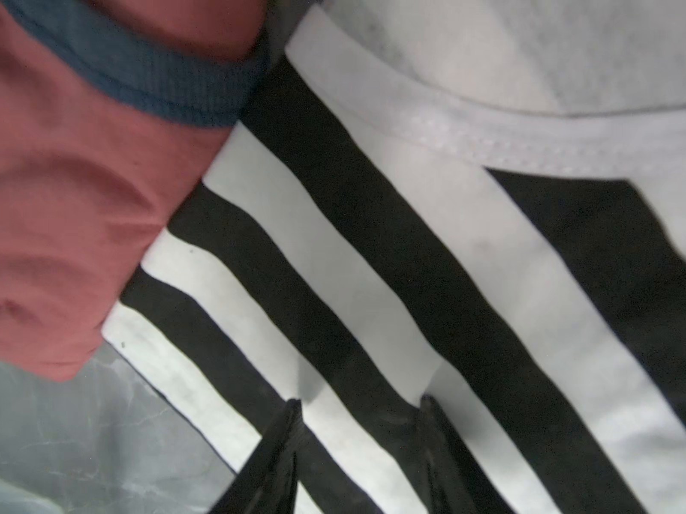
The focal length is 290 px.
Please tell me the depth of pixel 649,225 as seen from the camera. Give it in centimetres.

6.1 cm

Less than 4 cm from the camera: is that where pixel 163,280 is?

no

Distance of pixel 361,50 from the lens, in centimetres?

6.7 cm

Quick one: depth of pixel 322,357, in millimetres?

95 mm

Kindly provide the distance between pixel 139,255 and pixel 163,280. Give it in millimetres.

11 mm

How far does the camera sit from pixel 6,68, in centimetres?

6.8 cm

